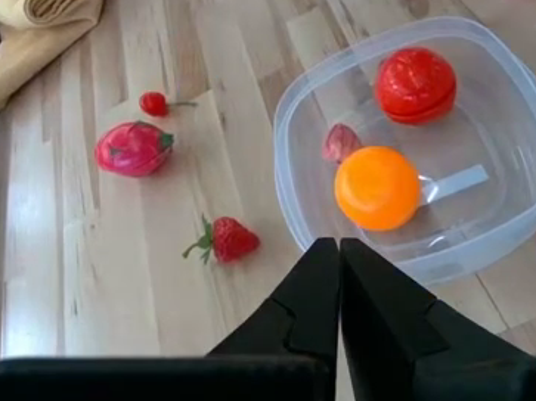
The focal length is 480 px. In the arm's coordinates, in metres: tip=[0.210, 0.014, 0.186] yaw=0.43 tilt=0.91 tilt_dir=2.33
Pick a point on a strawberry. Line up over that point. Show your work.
Strawberry: pixel (228, 239)
Going straight down, the gripper lands at: (454, 365)
Error right in the image ~ -0.141 m
Error up in the image ~ 0.090 m
Image right, in the arm's axes = (cos(yaw), sin(yaw)) = (cos(0.43), sin(0.43)) = (0.909, 0.417)
Image up, in the arm's axes = (-sin(yaw), cos(yaw)) = (-0.417, 0.909)
Move = error right * image right + error up * image up = -0.141 * (0.909, 0.417) + 0.090 * (-0.417, 0.909) = (-0.166, 0.023) m
Target = tip + move = (0.210, 0.014) + (-0.166, 0.023) = (0.044, 0.037) m
Distance to move = sqrt((-0.166)**2 + 0.023**2) = 0.168 m
Lined up to begin with (within 0.02 m)? 0.168 >= 0.02, so no
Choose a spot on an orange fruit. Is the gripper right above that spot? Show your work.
Orange fruit: pixel (378, 177)
Going straight down, the gripper lands at: (454, 365)
Error right in the image ~ -0.024 m
Error up in the image ~ 0.103 m
Image right, in the arm's axes = (cos(yaw), sin(yaw)) = (cos(0.43), sin(0.43)) = (0.909, 0.417)
Image up, in the arm's axes = (-sin(yaw), cos(yaw)) = (-0.417, 0.909)
Move = error right * image right + error up * image up = -0.024 * (0.909, 0.417) + 0.103 * (-0.417, 0.909) = (-0.065, 0.084) m
Target = tip + move = (0.210, 0.014) + (-0.065, 0.084) = (0.145, 0.098) m
Distance to move = sqrt((-0.065)**2 + 0.084**2) = 0.106 m
Lined up (within 0.02 m)? 0.106 >= 0.02, so no
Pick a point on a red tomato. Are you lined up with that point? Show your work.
Red tomato: pixel (414, 74)
Going straight down, the gripper lands at: (454, 365)
Error right in the image ~ 0.005 m (measured parallel to the ground, though from here the point appears left of the landing spot)
Error up in the image ~ 0.172 m
Image right, in the arm's axes = (cos(yaw), sin(yaw)) = (cos(0.43), sin(0.43)) = (0.909, 0.417)
Image up, in the arm's axes = (-sin(yaw), cos(yaw)) = (-0.417, 0.909)
Move = error right * image right + error up * image up = 0.005 * (0.909, 0.417) + 0.172 * (-0.417, 0.909) = (-0.067, 0.158) m
Target = tip + move = (0.210, 0.014) + (-0.067, 0.158) = (0.143, 0.172) m
Distance to move = sqrt((-0.067)**2 + 0.158**2) = 0.172 m
Lined up (within 0.02 m)? 0.172 >= 0.02, so no
